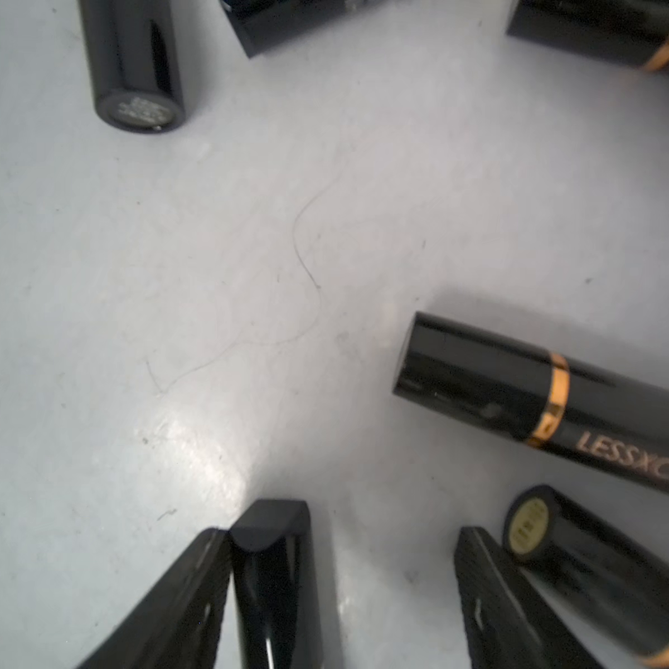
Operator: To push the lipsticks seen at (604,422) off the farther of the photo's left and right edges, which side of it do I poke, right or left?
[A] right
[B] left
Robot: [A] right
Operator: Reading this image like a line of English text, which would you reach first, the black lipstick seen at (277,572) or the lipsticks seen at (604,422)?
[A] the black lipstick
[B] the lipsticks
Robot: [A] the black lipstick
